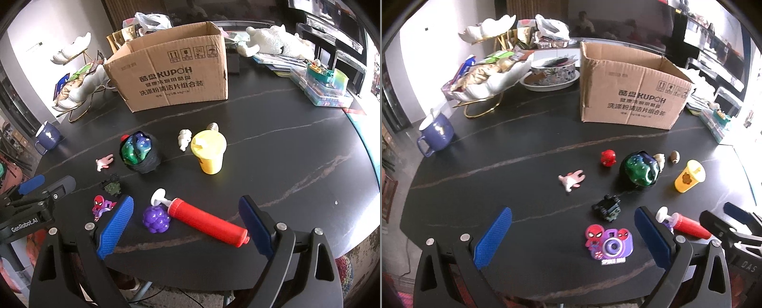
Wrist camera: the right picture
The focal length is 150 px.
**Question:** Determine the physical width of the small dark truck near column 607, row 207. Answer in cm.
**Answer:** 3.4 centimetres

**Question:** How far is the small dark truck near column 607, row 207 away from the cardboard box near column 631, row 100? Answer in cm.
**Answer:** 20.9 centimetres

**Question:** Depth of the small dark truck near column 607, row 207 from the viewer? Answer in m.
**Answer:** 0.180 metres

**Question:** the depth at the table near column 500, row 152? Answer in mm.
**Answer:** 273 millimetres

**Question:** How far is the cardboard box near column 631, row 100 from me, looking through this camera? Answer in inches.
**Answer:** 9.9 inches

